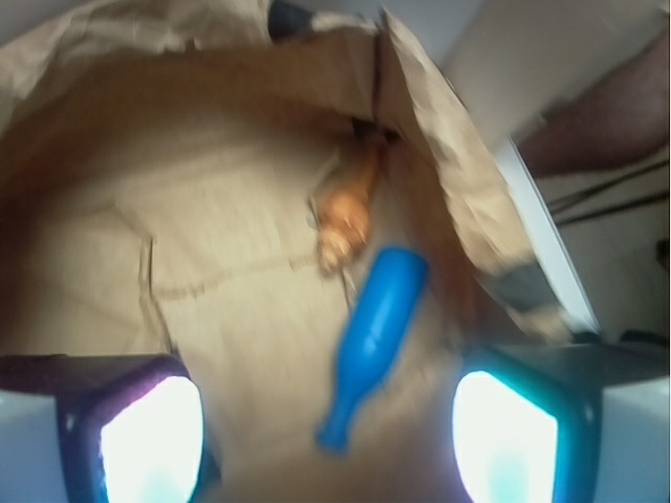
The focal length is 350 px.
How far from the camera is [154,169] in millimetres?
206

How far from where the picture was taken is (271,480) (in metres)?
0.18

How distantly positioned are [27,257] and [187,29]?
150mm

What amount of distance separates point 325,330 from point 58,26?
0.624ft

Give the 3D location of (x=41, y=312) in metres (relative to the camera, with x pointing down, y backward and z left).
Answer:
(0.030, -0.176, 0.150)

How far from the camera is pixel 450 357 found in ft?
0.68

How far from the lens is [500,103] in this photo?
225 mm

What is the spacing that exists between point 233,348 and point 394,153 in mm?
151

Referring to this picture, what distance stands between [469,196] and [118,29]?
0.15 meters

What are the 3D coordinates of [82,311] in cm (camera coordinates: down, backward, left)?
(3.0, -18.1, 12.8)

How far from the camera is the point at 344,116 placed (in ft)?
0.72

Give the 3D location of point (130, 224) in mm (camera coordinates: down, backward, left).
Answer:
(-18, -197, 109)

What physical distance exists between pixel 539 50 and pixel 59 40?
23.8 cm

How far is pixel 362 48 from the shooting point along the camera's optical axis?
13.3 cm

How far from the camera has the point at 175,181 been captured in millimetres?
208

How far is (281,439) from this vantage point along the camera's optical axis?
0.18 m

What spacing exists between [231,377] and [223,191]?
11.0cm

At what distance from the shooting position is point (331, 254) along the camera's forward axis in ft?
0.65
